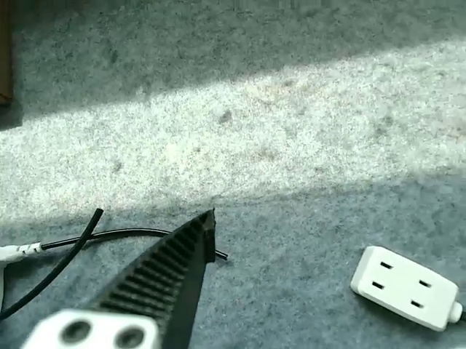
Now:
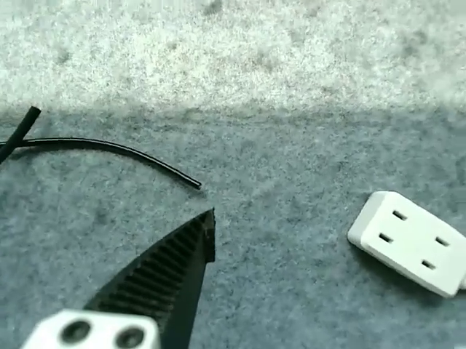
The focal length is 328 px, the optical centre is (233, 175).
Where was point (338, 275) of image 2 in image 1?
[349, 321]
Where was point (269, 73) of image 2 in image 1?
[272, 161]
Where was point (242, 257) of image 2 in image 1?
[266, 312]
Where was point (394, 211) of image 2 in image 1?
[381, 263]
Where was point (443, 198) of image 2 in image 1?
[427, 247]
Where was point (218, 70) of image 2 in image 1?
[232, 164]
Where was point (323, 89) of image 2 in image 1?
[315, 169]
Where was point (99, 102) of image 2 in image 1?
[145, 198]
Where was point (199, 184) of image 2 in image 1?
[226, 255]
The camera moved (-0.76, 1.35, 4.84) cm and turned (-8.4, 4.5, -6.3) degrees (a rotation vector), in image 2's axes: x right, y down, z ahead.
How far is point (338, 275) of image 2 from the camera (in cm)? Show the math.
In image 1: (349, 321)
Lens distortion: small
With the camera's turn undone = (349, 321) rotated by (8.4, -4.5, 6.3) degrees = (303, 274)
Shift in x = 303 − 338 = -35 px
Pixels from centre = 303 − 233 = 70 px
Depth = (focal length × move right − pixels from centre × move ahead) / shift = (328 × (-0.76) − 70 × 4.84) / (-35) = (-249.28 − 338.8) / (-35) = -588.08 / (-35) = 16.8 cm
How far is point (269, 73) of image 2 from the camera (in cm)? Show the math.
In image 1: (272, 161)
Lens distortion: small
With the camera's turn undone = (272, 161) rotated by (8.4, -4.5, 6.3) degrees = (250, 116)
Shift in y = 116 − 73 = 43 px
Pixels from centre = 116 − 175 = -59 px
Depth = (focal length × move down − pixels from centre × move ahead) / shift = (328 × 1.35 − (-59) × 4.84) / 43 = (442.8 − (-285.56)) / 43 = 728.36 / 43 = 16.9 cm
